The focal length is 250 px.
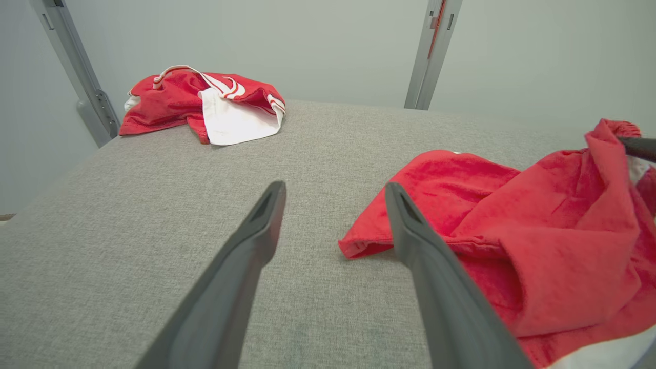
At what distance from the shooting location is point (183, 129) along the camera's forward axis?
34.8cm

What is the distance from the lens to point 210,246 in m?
0.201

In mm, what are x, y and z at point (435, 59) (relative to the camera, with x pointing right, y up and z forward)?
(289, 313, 671)

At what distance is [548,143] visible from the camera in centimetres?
35.6

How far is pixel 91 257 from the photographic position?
190 mm

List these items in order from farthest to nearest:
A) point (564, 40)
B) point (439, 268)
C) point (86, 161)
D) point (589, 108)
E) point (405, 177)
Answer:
point (589, 108)
point (564, 40)
point (86, 161)
point (405, 177)
point (439, 268)

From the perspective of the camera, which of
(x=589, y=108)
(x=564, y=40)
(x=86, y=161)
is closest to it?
(x=86, y=161)

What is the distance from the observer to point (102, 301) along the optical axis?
0.544 ft

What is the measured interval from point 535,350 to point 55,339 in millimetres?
298

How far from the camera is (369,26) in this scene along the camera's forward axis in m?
0.636

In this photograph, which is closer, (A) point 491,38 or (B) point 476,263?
(B) point 476,263

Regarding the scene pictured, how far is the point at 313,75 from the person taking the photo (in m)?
0.719

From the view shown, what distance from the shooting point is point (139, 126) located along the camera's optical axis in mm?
344

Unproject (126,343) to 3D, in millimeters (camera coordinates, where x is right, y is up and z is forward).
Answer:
(-125, -105, 150)

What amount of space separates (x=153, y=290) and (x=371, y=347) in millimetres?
155

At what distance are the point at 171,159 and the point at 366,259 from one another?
0.245m

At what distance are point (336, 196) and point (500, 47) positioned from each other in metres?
0.688

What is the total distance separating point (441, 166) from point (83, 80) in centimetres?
98.4

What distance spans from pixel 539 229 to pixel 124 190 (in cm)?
35.5

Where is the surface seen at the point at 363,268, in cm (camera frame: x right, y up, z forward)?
(2.8, -7.1, 19.2)

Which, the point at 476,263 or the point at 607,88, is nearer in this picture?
the point at 476,263

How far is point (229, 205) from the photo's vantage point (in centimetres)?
23.4

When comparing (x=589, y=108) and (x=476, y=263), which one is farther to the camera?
(x=589, y=108)
